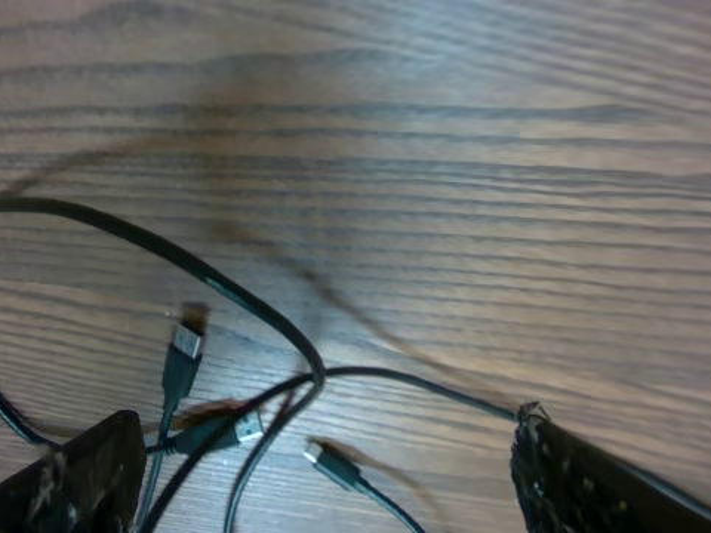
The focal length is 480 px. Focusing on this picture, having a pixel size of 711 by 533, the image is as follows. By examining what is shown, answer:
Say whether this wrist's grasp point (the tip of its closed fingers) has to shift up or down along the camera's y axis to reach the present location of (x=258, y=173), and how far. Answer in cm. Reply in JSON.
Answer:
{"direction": "up", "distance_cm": 7.1}

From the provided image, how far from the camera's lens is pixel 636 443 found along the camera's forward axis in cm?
25.9

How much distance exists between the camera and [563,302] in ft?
0.74

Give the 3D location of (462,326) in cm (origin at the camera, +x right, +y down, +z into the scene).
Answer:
(4.9, 2.8, 22.6)

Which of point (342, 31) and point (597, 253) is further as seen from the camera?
point (597, 253)

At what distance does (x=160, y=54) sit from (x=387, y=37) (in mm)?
84

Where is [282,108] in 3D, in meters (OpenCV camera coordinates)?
(-0.028, -0.061, 0.184)

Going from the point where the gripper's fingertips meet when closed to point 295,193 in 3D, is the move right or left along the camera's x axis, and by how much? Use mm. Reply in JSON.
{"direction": "left", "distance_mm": 19}

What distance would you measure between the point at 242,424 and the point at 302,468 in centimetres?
4.3

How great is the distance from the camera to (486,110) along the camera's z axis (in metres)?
0.19

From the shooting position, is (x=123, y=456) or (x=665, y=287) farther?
(x=665, y=287)

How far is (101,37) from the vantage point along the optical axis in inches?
6.71

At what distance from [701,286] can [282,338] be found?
7.65 inches

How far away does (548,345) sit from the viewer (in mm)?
233

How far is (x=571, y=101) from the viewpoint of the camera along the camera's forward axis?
0.19m

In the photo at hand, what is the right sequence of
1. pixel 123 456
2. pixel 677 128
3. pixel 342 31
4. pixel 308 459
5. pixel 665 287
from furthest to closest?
pixel 308 459, pixel 665 287, pixel 677 128, pixel 342 31, pixel 123 456

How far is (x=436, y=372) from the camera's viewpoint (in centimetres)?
23.4

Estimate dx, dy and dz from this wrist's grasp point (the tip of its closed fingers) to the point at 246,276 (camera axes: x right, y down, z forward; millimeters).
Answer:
(-42, -30, 114)

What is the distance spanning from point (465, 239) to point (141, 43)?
14.9cm

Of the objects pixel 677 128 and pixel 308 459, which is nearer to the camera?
pixel 677 128

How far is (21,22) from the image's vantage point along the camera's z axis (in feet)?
0.55

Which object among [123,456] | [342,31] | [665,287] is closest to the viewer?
[123,456]

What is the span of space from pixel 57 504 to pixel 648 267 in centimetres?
23.6

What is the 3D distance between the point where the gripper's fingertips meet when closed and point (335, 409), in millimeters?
147

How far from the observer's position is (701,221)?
215mm

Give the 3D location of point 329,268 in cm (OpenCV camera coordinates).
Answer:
(-1.2, 0.1, 21.0)

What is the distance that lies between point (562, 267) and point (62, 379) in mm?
237
